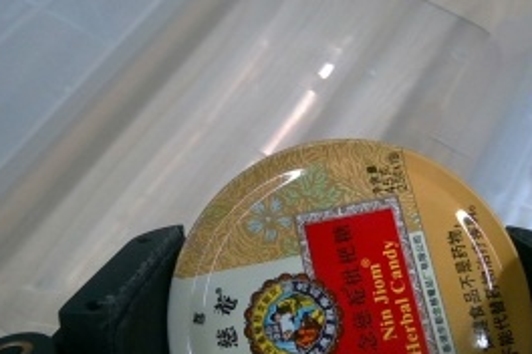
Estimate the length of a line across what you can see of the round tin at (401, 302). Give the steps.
Physical size ≈ 6.5 cm
Edge pixels: (170, 302), (528, 302)
Size in pixels = 528 - 170 = 358 px
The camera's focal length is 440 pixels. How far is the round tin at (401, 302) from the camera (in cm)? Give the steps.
Depth = focal length · physical size / size in pixels = 440 · 6.5 / 358 = 8.0 cm
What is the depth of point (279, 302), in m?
0.078
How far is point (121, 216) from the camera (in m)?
0.237
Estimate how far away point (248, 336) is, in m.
0.077
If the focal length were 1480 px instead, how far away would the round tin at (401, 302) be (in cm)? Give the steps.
Depth = focal length · physical size / size in pixels = 1480 · 6.5 / 358 = 26.9 cm
